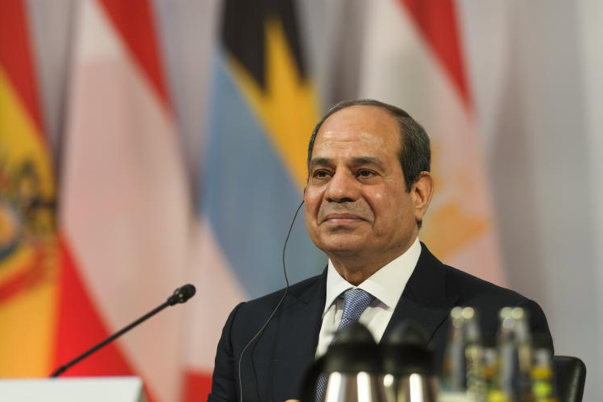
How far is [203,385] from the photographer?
7085mm

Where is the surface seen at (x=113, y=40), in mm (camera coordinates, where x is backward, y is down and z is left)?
(-7447, -650, 761)

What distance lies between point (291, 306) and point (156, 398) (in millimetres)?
2637

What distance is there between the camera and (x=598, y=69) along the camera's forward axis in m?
7.51

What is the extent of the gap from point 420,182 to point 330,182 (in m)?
0.32

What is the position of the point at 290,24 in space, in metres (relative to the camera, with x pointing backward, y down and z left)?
(-7.38, -0.71, 0.04)

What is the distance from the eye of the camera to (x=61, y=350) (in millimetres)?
7067

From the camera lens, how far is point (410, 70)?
7.14m

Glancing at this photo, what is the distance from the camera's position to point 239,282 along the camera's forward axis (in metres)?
7.16

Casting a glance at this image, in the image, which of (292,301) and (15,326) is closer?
(292,301)

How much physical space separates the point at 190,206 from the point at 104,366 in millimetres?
1050

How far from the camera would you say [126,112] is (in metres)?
7.35

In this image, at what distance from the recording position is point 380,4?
7.26 m

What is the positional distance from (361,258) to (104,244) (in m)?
2.71

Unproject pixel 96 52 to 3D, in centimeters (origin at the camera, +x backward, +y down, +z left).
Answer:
(-742, -60, 82)

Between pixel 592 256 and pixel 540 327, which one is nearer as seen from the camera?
pixel 540 327

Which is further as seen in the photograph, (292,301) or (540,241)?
(540,241)

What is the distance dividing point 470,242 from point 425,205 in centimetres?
206

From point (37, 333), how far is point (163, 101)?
116 cm

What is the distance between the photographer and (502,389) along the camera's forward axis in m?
2.36

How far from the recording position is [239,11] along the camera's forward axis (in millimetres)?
7377
